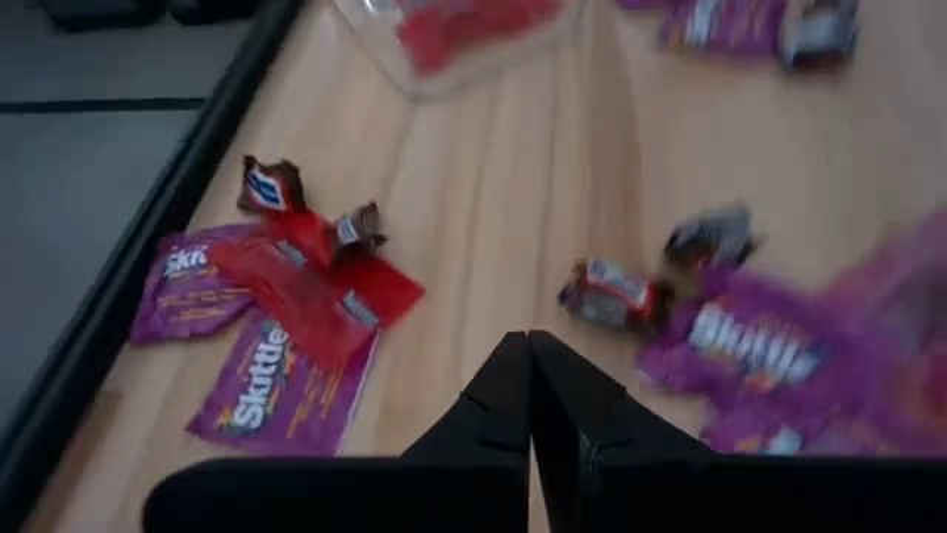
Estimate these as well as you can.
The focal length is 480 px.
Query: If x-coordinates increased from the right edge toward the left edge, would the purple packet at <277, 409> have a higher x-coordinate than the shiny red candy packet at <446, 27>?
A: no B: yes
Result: B
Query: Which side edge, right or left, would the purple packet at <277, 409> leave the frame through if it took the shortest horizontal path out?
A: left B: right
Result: A
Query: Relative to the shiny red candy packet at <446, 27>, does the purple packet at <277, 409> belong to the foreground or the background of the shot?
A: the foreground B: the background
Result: A
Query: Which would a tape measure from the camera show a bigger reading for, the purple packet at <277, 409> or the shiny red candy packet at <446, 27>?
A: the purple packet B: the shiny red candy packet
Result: B
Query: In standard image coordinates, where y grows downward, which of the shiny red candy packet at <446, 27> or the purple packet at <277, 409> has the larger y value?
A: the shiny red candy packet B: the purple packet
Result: B
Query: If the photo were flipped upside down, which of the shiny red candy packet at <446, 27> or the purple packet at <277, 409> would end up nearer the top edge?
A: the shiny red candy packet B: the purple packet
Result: B
